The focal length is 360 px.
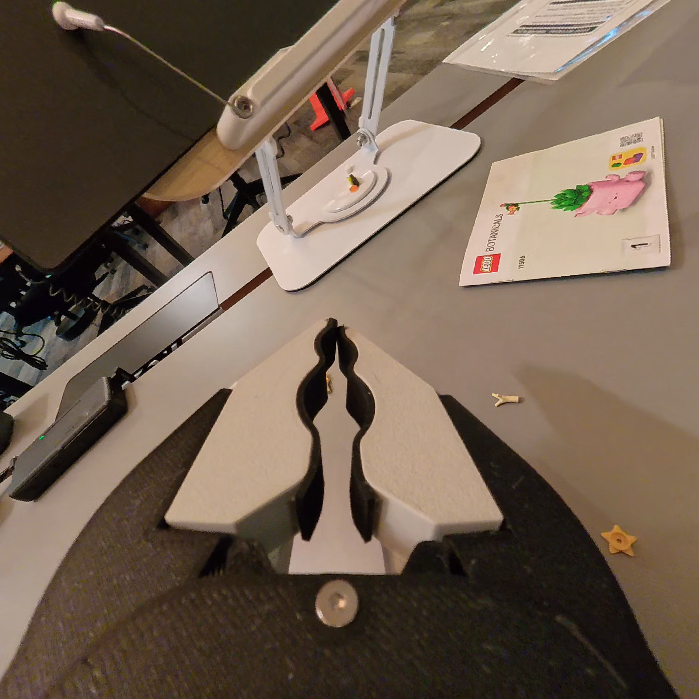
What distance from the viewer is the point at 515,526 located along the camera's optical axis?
6.4 cm

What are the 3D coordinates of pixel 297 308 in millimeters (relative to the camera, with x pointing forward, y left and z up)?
(317, 47, 35)

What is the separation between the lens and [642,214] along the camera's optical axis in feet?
0.652

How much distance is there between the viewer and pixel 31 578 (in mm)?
276

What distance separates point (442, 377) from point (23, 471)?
0.408 m

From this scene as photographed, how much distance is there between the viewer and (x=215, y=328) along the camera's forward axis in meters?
0.368

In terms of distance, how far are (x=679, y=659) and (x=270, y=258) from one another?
0.389 meters

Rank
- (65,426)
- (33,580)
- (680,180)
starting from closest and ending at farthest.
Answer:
(680,180), (33,580), (65,426)

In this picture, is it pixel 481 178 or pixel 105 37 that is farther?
pixel 481 178

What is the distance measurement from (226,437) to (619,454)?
156 mm

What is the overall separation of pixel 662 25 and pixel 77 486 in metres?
0.633

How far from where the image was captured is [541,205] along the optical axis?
242mm

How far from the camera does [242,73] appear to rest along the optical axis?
209 millimetres

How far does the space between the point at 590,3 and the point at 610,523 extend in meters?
0.499

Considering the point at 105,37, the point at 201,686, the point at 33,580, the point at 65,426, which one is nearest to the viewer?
the point at 201,686

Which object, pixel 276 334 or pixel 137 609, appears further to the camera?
pixel 276 334

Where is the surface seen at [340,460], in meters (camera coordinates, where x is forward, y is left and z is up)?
(0.207, 0.006, -0.066)

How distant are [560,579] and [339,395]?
7.28 inches

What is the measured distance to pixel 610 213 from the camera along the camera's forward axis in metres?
0.210

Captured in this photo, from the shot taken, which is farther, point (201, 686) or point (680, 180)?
point (680, 180)

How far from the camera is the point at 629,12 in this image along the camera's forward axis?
32.7 cm

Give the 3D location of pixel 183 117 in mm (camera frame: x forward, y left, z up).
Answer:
(201, 93, 128)

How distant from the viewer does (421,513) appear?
2.57 inches
